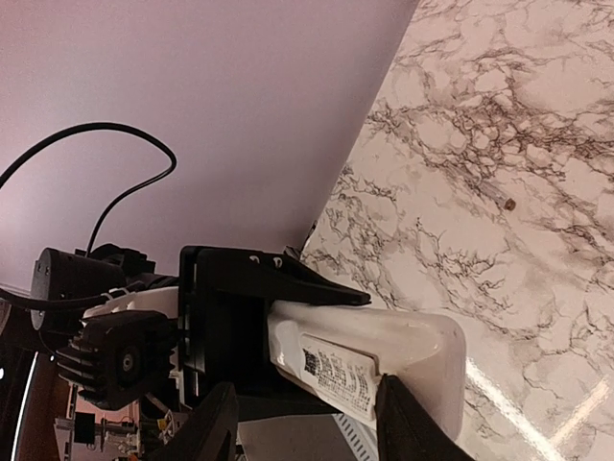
[request] If you measured from the camera, how much farther would point (483, 374) be than point (436, 323)? (Unit: millimetres) Leave out the unit.
[reply] 219
[request] Is point (547, 417) at less than 100 millimeters from the camera? (Y/N)
[reply] N
[request] Point (457, 227) — depth? (Unit: millimetres) Leave out the unit.
[reply] 404
